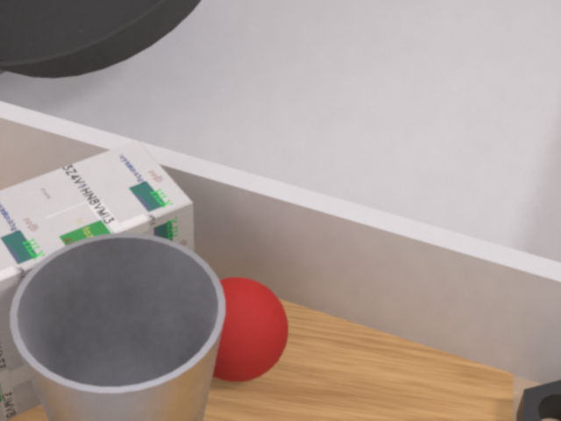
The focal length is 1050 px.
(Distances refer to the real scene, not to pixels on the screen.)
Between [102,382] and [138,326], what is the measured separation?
3.8 cm

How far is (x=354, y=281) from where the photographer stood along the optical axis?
558 millimetres

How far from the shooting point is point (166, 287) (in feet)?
1.600

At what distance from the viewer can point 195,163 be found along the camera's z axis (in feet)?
1.832

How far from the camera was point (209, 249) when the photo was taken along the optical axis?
0.586 m

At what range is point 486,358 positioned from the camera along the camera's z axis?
0.557 meters

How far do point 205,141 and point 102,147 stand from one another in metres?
0.130

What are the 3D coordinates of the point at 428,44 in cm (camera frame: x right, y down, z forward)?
(10.9, -12.3, 78.0)

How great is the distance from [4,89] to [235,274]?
0.241 metres

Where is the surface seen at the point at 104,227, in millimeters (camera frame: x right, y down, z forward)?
(-82, 8, 487)

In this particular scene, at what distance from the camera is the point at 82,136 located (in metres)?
0.572

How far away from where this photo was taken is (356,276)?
0.555 m

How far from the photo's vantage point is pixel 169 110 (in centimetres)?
70.9

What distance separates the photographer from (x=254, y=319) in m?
0.513

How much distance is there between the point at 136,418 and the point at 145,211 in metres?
0.108

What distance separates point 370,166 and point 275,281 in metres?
0.130

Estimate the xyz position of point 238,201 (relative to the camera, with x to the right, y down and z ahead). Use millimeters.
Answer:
(-22, -5, 552)
